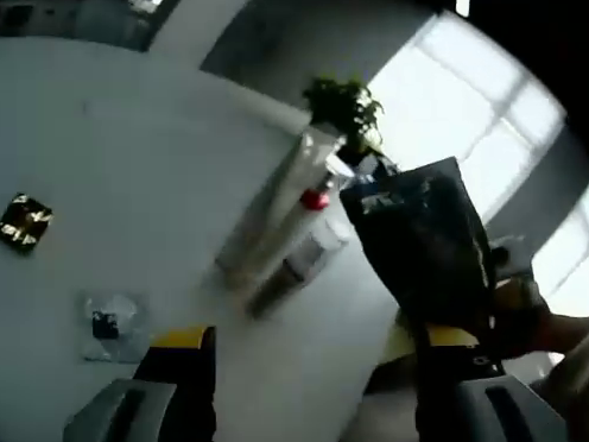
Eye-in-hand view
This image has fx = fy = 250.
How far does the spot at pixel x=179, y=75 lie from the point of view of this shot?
70.8 cm.
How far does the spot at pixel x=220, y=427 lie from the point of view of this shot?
14.3 cm.
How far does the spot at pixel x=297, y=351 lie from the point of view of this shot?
25.1 cm.
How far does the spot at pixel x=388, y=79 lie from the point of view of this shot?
198.2 cm.
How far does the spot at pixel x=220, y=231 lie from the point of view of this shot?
32.0 cm.
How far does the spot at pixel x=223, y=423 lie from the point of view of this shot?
14.7 cm.
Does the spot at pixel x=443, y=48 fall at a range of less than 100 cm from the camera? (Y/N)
N.
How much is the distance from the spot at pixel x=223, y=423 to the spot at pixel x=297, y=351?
12.2 cm.
